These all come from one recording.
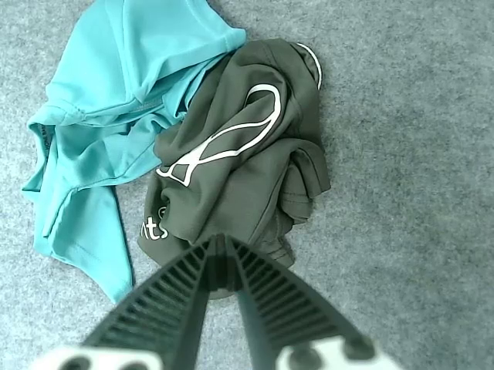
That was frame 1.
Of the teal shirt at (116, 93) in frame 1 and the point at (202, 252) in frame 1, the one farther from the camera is the teal shirt at (116, 93) in frame 1.
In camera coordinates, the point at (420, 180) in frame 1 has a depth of 261 millimetres.
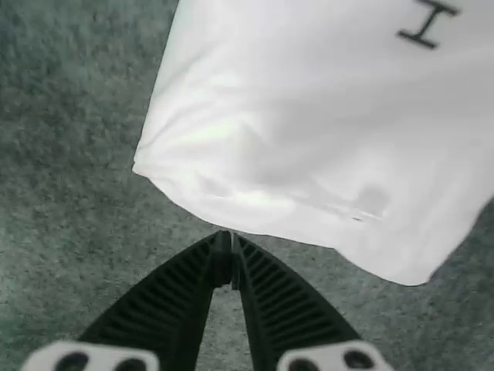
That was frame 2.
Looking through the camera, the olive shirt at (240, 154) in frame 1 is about 220 millimetres away.
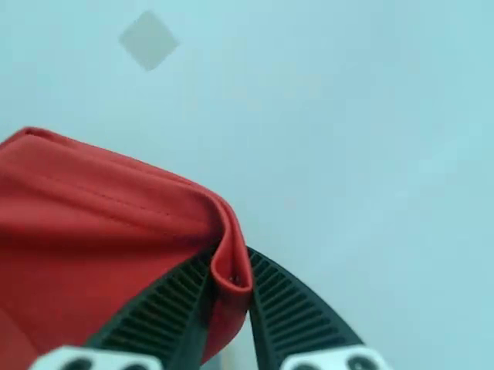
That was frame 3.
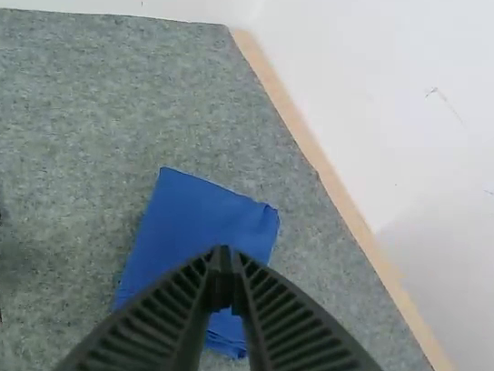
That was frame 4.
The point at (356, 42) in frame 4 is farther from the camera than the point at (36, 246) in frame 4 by 180 millimetres.
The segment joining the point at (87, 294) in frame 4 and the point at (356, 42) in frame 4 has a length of 437 millimetres.
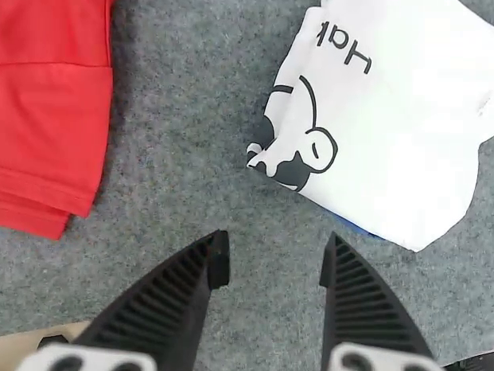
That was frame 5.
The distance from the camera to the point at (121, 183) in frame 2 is 194 millimetres.
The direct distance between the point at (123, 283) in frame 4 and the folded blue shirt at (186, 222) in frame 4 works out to 87 millimetres.
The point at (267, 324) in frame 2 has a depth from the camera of 87 millimetres.
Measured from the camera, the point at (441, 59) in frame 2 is 159 millimetres away.
